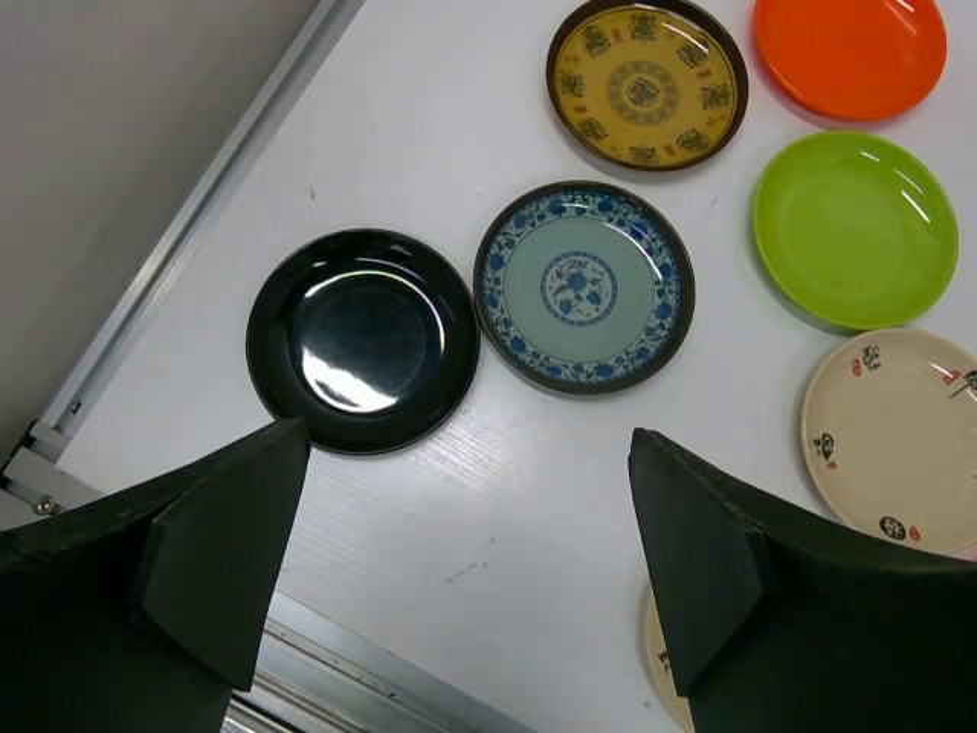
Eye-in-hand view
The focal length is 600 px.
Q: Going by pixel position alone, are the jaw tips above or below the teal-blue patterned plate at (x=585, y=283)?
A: below
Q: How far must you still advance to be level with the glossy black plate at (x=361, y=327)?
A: around 193 millimetres
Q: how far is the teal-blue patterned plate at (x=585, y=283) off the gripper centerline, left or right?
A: right 71 millimetres
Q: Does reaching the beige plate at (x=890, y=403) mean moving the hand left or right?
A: right
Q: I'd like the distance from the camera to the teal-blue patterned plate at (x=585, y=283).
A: around 416 millimetres
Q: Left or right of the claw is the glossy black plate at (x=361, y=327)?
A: left
